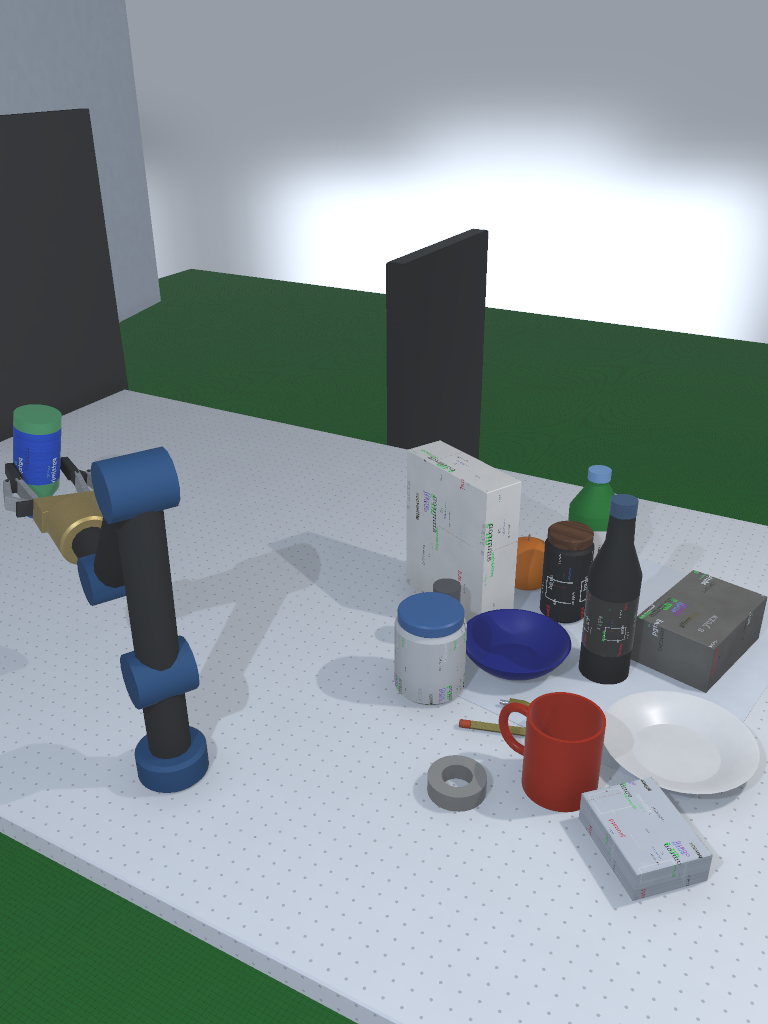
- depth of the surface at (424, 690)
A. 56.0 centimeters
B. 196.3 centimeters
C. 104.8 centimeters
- C. 104.8 centimeters
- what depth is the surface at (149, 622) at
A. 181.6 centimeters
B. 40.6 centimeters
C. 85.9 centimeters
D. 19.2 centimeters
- C. 85.9 centimeters
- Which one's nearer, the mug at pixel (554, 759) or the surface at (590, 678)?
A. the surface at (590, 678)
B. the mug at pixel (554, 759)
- B. the mug at pixel (554, 759)
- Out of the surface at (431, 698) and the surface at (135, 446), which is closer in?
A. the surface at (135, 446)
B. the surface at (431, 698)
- B. the surface at (431, 698)
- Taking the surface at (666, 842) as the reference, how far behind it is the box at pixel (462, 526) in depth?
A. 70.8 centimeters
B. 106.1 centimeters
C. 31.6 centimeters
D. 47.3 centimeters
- C. 31.6 centimeters
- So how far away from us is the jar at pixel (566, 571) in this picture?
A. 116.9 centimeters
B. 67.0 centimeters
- A. 116.9 centimeters
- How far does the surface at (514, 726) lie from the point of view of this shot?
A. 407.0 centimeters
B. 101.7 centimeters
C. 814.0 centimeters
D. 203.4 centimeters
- B. 101.7 centimeters
